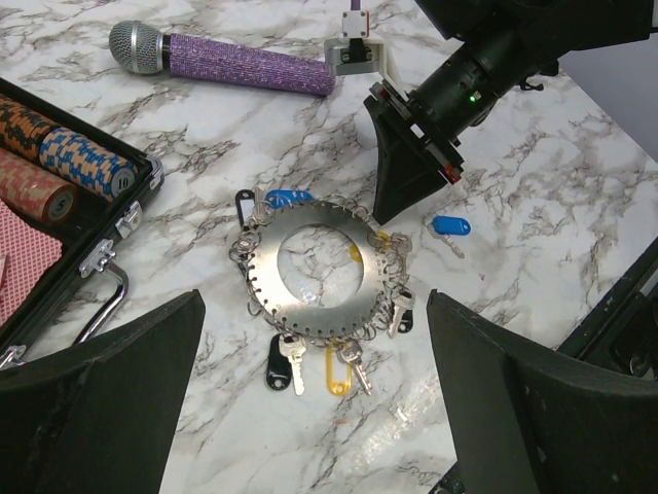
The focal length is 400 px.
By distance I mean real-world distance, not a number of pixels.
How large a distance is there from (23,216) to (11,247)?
0.096 ft

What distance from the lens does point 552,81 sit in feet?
2.083

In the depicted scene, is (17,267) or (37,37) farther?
(37,37)

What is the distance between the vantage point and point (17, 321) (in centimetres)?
27.7

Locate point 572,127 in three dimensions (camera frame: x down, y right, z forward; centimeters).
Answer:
(-18.7, 36.1, 59.8)

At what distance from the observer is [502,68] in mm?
320

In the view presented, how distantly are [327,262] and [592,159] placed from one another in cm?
44.7

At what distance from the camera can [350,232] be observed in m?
0.416

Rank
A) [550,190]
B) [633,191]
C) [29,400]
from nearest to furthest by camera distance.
[29,400] < [550,190] < [633,191]

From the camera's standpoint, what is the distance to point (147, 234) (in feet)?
1.200

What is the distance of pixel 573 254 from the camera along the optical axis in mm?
491

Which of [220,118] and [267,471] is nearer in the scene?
[267,471]

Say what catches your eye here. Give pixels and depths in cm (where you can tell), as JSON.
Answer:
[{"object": "blue-capped key", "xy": [289, 196], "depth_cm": 41.5}, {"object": "keyring", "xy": [265, 270]}, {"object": "purple microphone", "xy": [247, 64], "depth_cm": 43.9}, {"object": "keys", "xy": [338, 365], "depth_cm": 36.0}, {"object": "loose blue key", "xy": [448, 225], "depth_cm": 45.2}]

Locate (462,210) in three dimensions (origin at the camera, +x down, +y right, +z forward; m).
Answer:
(-0.049, 0.154, 0.474)

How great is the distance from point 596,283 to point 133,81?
581 mm

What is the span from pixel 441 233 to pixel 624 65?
46.4 centimetres

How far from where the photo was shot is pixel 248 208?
0.402 m

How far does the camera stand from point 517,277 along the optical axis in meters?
0.454
